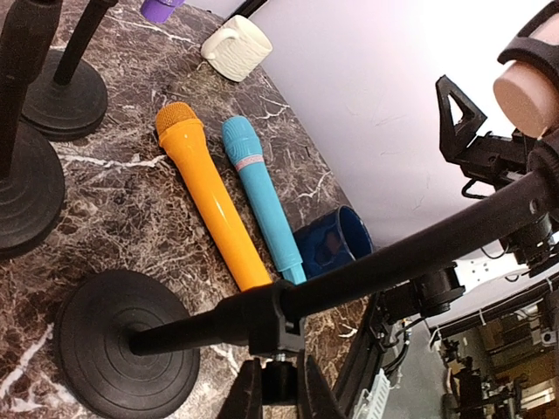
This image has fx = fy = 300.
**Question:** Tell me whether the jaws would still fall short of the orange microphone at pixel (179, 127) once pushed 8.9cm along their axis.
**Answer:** Yes

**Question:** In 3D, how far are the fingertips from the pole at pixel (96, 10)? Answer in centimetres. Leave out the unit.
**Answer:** 24.8

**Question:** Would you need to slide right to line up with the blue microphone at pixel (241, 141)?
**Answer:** No

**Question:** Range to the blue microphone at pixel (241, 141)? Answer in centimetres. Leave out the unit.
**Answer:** 35.5

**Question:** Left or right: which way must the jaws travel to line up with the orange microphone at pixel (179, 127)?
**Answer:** left

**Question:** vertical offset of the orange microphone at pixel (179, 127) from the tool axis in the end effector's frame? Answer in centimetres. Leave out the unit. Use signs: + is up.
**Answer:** 5.0

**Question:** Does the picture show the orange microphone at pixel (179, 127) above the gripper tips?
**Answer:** Yes

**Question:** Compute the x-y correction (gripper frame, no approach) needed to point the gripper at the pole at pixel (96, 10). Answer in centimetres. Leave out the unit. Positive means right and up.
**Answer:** [-13.1, 15.6]

